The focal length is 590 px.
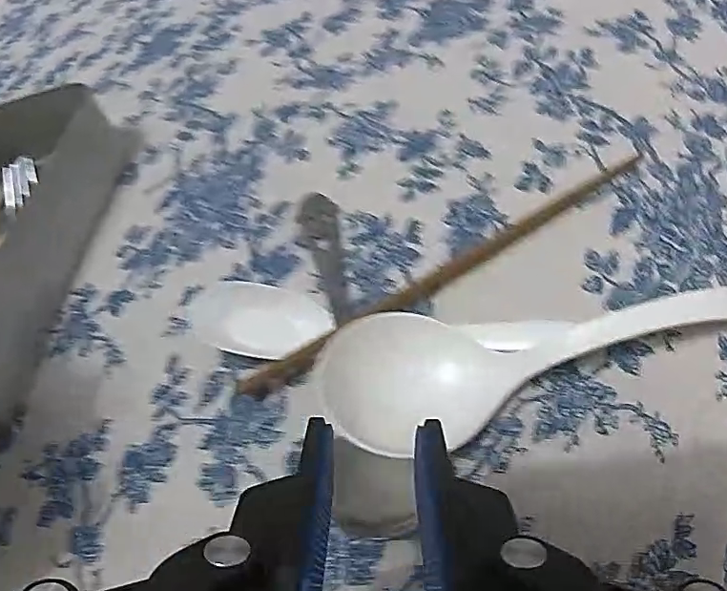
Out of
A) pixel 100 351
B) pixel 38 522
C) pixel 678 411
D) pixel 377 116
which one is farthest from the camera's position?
pixel 377 116

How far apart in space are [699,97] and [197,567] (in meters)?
0.317

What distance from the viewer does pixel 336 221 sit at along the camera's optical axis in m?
0.269

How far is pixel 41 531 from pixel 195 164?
0.211 meters

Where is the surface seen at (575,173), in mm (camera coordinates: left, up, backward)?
(-98, 57, -256)

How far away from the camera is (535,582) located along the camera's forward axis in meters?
0.068

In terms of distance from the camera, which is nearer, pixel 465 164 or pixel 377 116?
pixel 465 164

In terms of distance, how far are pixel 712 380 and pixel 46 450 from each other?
11.05 inches

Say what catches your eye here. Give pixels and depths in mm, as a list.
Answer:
- large white spoon (425, 367): 203 mm
- brown chopstick (455, 267): 237 mm
- small white spoon (254, 319): 234 mm

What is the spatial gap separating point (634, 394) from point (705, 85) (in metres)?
0.195

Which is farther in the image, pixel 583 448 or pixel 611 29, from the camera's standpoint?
pixel 611 29

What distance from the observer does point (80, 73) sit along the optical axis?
1.429ft

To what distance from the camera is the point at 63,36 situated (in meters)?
0.505

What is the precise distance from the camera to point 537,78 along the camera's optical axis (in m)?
0.299

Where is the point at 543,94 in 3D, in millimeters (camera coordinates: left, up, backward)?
(-95, 107, -290)

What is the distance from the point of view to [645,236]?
0.750 feet

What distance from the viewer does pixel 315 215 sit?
0.272 m

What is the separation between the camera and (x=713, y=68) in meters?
0.278
